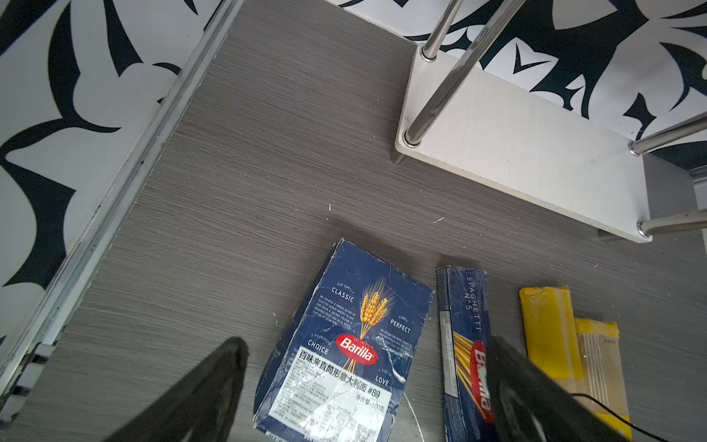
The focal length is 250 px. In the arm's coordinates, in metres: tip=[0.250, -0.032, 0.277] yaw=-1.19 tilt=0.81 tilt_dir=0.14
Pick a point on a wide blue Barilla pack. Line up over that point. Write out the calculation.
Wide blue Barilla pack: pixel (345, 345)
Going straight down, the gripper lands at: (318, 317)
Offset right in the image ≈ 0.030 m
Offset up in the image ≈ -0.027 m
Image right, in the arm's axes = (cos(yaw), sin(yaw)) = (cos(-1.19), sin(-1.19)) = (0.372, -0.928)
Image up, in the arm's axes = (-sin(yaw), cos(yaw)) = (0.928, 0.372)
Move = offset right · image right + offset up · image up = 0.030 · (0.372, -0.928) + (-0.027) · (0.928, 0.372) = (-0.014, -0.038) m
Goal = tip + move = (0.250, -0.032) + (-0.014, -0.038) = (0.236, -0.070) m
Length of the move = √((-0.014)² + (-0.038)²) = 0.040 m
Lined up before the move (within 0.02 m)? 0.040 ≥ 0.02, so no
